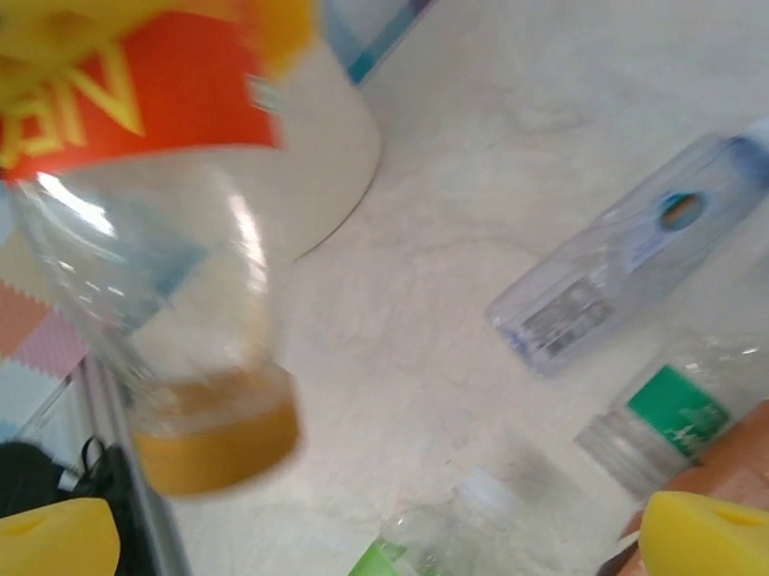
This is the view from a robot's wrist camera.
**Question:** Should someone push the orange bottle @ x=754, y=466 leftward, as the camera sees it, to bring it within the gripper's reach?
**Answer:** yes

**Question:** Which of right or left would make the claim 'the orange bottle @ x=754, y=466 isn't on the gripper's ___' the truth, judging by the camera view?
**Answer:** left

